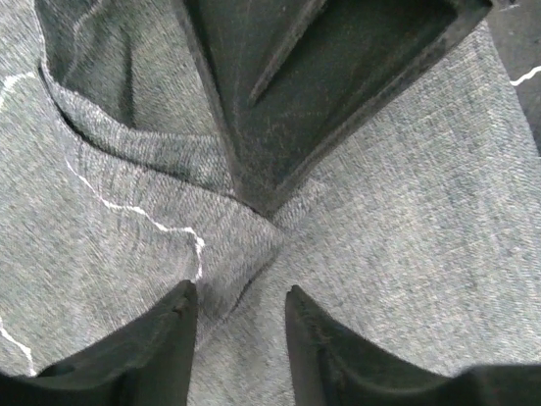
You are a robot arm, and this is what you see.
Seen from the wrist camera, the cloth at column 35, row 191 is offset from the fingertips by 85 millimeters left.
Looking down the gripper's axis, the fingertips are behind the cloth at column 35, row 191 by 45 millimeters.
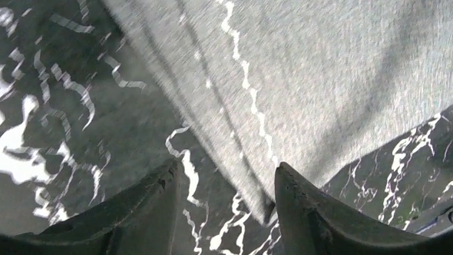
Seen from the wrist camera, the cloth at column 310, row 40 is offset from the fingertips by 53 millimeters right.
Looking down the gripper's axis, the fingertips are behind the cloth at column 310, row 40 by 95 millimeters.
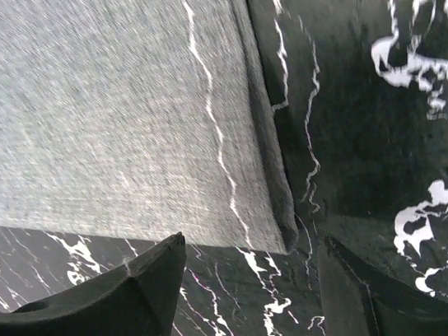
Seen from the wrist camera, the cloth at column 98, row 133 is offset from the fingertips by 83 millimeters left.
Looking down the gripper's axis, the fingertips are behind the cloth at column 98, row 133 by 70 millimeters.
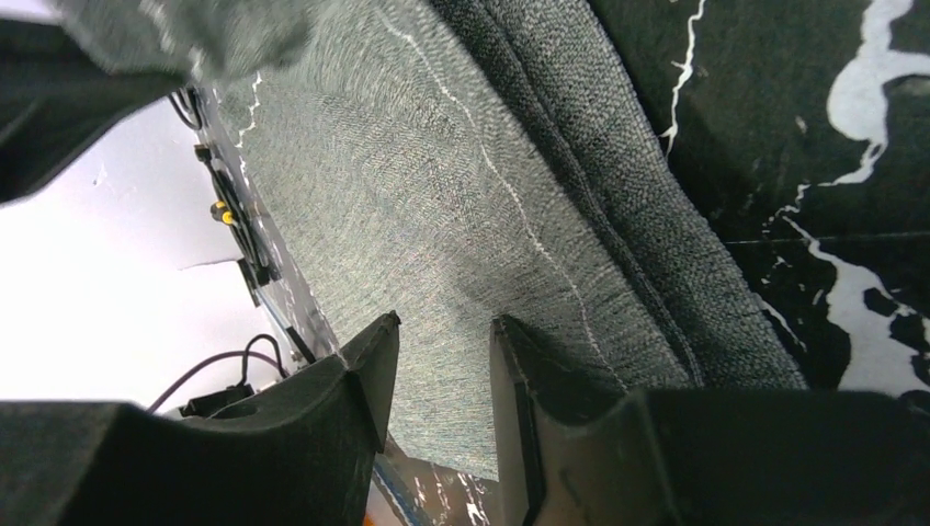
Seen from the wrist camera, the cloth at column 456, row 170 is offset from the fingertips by 6 millimeters right.
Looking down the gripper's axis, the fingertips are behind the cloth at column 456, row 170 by 22 millimeters.
